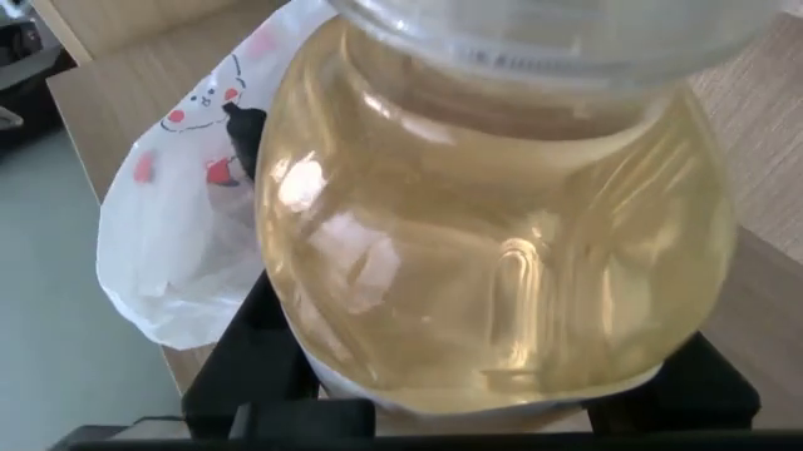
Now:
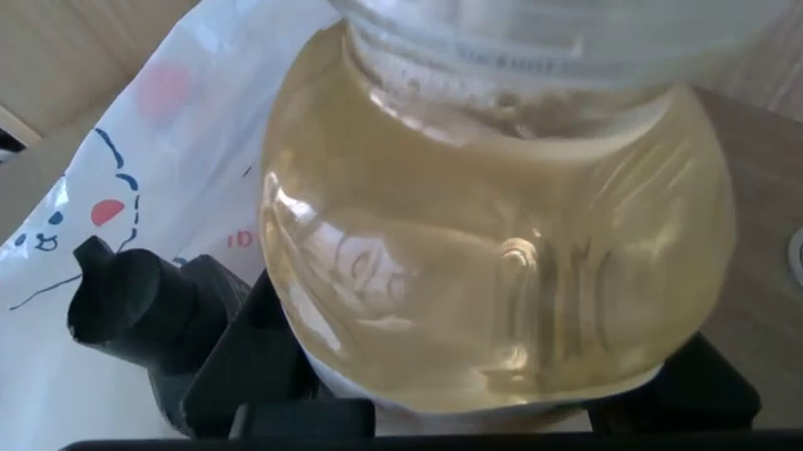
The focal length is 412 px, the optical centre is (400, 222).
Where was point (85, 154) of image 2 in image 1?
[227, 68]
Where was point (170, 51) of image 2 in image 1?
[270, 27]
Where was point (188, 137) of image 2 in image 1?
[271, 70]
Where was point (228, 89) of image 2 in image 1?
[293, 51]
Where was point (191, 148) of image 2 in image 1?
[271, 76]
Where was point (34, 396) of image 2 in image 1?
[175, 184]
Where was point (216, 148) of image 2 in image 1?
[281, 79]
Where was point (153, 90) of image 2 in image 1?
[261, 44]
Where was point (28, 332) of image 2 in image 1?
[183, 149]
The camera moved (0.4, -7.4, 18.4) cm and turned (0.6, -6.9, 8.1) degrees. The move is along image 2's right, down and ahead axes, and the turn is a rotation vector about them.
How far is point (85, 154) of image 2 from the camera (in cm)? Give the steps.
Same point in image 1: (227, 68)
Lens distortion: small
Corrected for the turn = (227, 68) rotated by (-0.6, 6.9, -8.1) degrees = (265, 101)
Shift in x = 265 - 85 = 180 px
Pixels from centre = 265 - 400 = -135 px
Depth = (focal length * move right - pixels from centre * move ahead) / shift = (412 * 0.4 - (-135) * 18.4) / 180 = (164.8 - (-2484)) / 180 = 2648.8 / 180 = 14.7 cm
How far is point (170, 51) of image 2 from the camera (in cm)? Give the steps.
Same point in image 1: (270, 27)
Lens distortion: small
Corrected for the turn = (270, 27) rotated by (-0.6, 6.9, -8.1) degrees = (299, 55)
Shift in x = 299 - 170 = 129 px
Pixels from centre = 299 - 400 = -101 px
Depth = (focal length * move right - pixels from centre * move ahead) / shift = (412 * 0.4 - (-101) * 18.4) / 129 = (164.8 - (-1858.4)) / 129 = 2023.2 / 129 = 15.7 cm
